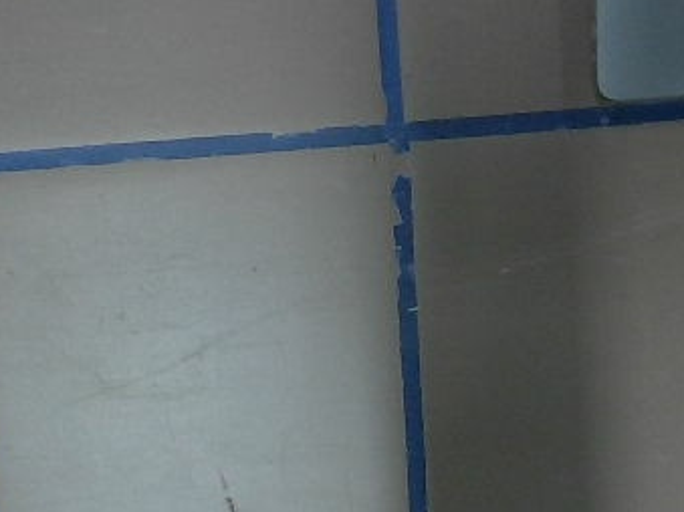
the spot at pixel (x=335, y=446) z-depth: 503 millimetres.
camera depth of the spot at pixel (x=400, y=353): 499 millimetres.
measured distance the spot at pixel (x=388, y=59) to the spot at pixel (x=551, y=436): 216 millimetres.
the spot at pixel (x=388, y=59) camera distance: 485 millimetres.
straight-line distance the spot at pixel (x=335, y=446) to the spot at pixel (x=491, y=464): 85 millimetres.
